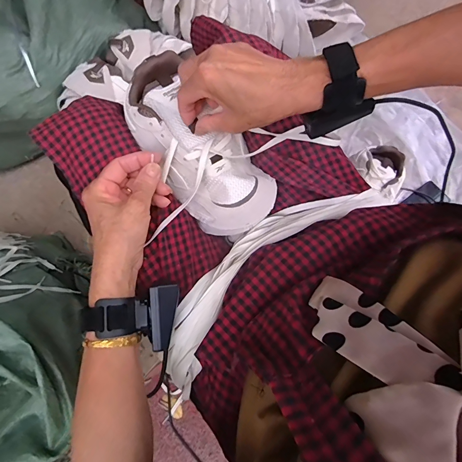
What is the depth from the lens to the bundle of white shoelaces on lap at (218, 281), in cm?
39.9
